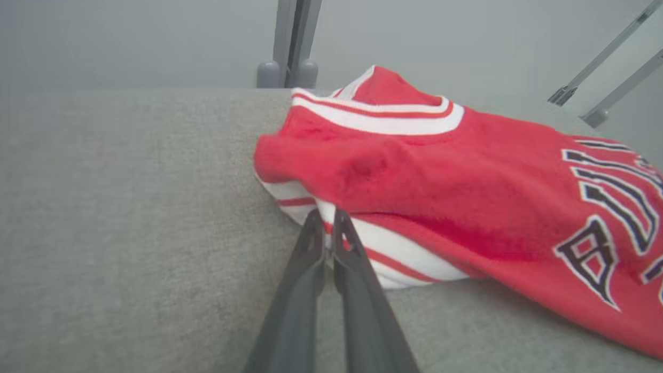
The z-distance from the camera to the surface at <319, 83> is 54 centimeters.
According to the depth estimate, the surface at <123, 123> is 15 centimeters from the camera.
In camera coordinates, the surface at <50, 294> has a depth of 9 centimeters.
